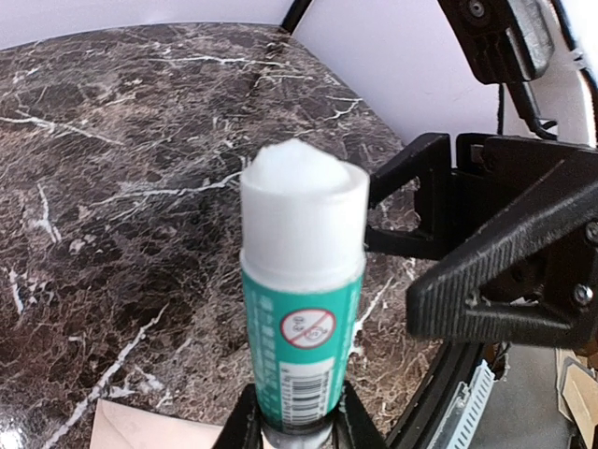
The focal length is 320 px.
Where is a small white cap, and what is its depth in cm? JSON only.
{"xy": [304, 198], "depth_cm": 4.6}
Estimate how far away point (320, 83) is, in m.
0.593
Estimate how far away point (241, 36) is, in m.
0.571
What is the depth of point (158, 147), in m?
0.337
